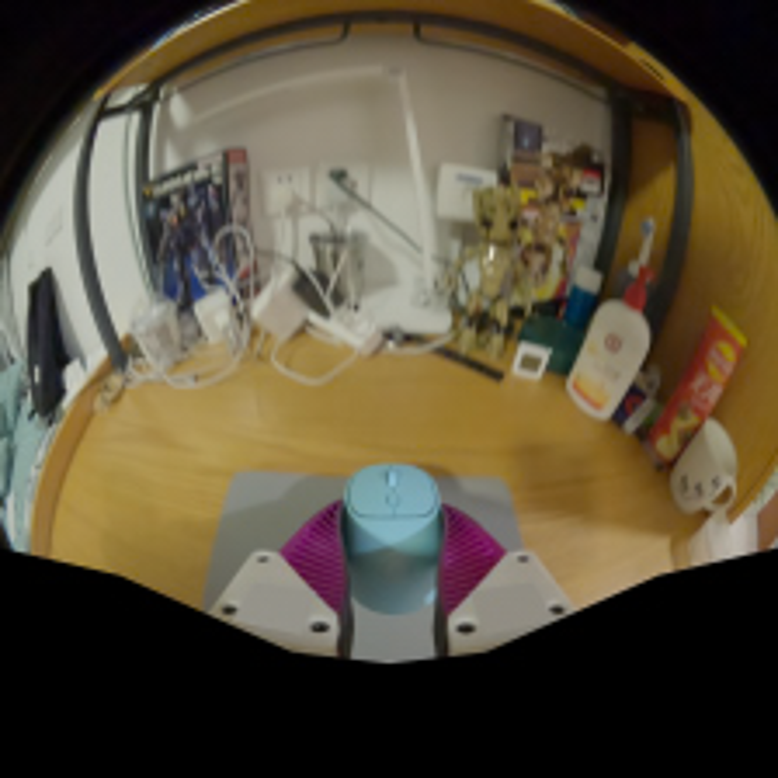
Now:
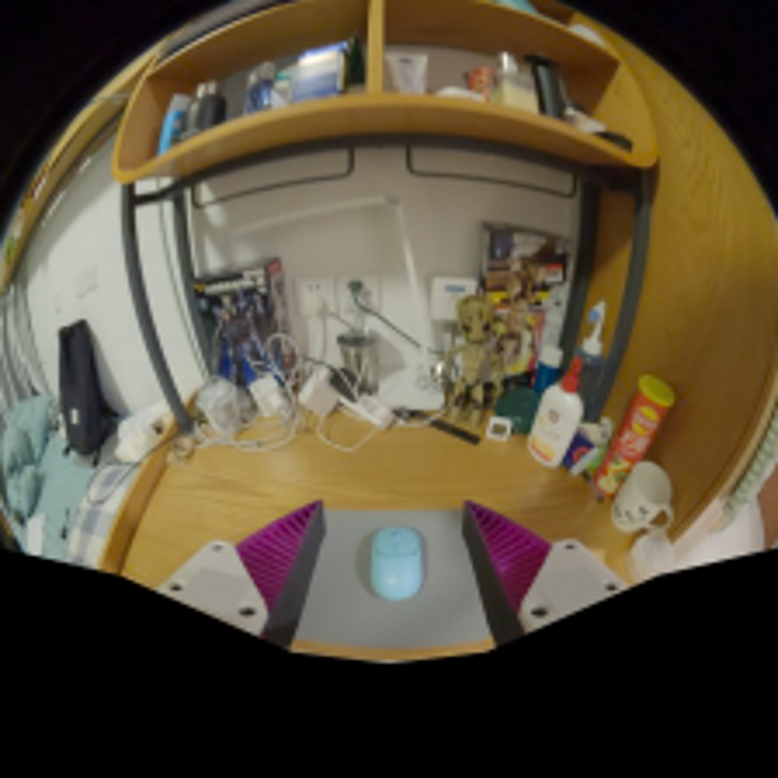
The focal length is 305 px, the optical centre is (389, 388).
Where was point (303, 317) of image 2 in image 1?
[269, 217]
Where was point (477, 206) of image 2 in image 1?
[496, 101]
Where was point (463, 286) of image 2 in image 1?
[481, 178]
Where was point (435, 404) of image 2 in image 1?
[440, 326]
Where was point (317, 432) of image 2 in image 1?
[272, 358]
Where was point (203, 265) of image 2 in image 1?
[158, 169]
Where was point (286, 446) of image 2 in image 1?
[229, 378]
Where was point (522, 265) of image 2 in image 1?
[554, 163]
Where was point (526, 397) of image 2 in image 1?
[560, 327]
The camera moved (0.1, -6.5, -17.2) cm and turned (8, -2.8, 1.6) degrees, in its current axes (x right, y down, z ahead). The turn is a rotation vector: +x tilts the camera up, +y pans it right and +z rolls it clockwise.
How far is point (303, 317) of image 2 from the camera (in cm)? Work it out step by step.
Match in image 1: (269, 217)
Lens distortion: too large to triangulate
Depth ≈ 64.8 cm
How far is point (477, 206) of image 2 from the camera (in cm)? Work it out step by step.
Match in image 1: (496, 101)
Lens distortion: too large to triangulate
Depth ≈ 51.3 cm
